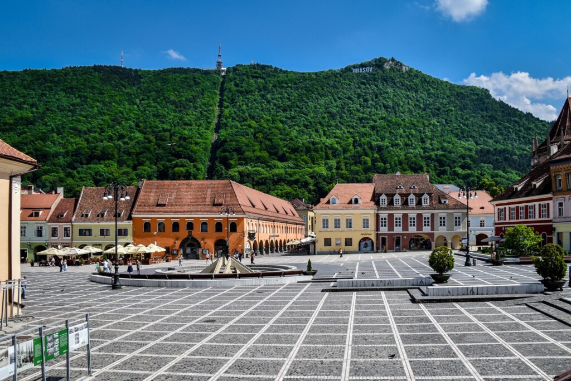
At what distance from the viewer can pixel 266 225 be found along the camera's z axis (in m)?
73.8

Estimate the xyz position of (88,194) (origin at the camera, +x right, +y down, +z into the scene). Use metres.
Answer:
(-26.37, 0.56, 68.38)

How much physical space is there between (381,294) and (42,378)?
17602 millimetres

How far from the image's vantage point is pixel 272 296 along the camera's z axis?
25.7 metres

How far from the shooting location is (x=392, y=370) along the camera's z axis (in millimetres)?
12133

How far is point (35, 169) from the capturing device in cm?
2211

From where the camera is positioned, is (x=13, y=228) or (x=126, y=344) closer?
(x=126, y=344)

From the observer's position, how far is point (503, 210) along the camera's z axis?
59719 mm

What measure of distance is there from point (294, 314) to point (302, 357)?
21.6ft

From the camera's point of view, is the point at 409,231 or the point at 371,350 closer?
the point at 371,350

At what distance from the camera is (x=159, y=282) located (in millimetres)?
30922

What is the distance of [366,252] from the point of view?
67750 mm

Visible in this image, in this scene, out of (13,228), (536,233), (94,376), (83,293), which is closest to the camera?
(94,376)

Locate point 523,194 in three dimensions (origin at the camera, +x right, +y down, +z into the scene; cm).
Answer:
(2568, 45, 5503)

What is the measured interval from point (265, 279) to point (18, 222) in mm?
14659

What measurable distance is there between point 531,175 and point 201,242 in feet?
128

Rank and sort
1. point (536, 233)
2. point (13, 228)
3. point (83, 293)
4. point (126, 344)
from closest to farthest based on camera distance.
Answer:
point (126, 344) → point (13, 228) → point (83, 293) → point (536, 233)

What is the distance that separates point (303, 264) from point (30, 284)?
74.3 ft

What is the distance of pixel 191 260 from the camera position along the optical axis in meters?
58.7

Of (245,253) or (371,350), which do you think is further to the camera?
(245,253)

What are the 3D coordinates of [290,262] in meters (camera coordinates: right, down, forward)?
(0.55, 7.42, 52.75)

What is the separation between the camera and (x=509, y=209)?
58.2m

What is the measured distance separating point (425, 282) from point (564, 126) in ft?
157
